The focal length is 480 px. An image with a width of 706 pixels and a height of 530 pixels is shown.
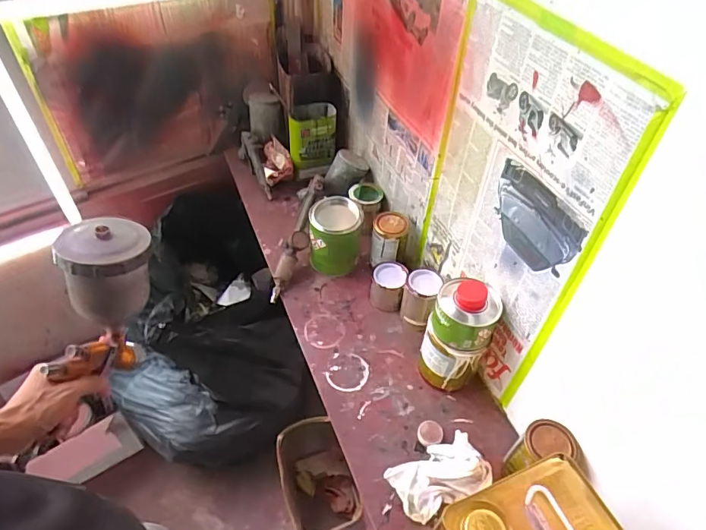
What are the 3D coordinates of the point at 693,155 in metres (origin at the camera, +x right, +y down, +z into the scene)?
(0.454, -0.146, 0.633)

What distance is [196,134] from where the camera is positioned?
1.265m

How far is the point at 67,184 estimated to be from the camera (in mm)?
1145

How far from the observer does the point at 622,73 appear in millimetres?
455

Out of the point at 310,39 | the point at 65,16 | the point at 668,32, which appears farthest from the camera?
the point at 310,39

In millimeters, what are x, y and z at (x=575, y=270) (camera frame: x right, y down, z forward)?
(276, 7, 588)

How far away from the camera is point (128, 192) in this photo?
1228mm

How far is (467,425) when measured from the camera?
2.628ft

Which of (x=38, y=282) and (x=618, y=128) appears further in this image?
(x=38, y=282)

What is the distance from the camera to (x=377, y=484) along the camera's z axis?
0.730 m

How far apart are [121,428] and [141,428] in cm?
10.3

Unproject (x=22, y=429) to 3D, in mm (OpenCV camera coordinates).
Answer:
(-380, 189, 546)

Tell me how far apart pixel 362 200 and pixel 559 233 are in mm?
510

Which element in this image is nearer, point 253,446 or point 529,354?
point 529,354

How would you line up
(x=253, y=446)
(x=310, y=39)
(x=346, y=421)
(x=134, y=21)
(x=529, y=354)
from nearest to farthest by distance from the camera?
1. (x=529, y=354)
2. (x=346, y=421)
3. (x=134, y=21)
4. (x=310, y=39)
5. (x=253, y=446)

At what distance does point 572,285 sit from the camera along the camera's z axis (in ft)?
1.972

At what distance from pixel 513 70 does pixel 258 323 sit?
2.957 ft

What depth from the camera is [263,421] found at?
1.229 meters

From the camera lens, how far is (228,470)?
136.2 cm

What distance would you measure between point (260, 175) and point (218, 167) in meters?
0.170

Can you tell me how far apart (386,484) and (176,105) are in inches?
40.03

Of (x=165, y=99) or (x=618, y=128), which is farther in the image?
(x=165, y=99)

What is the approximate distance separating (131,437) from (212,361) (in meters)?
0.476
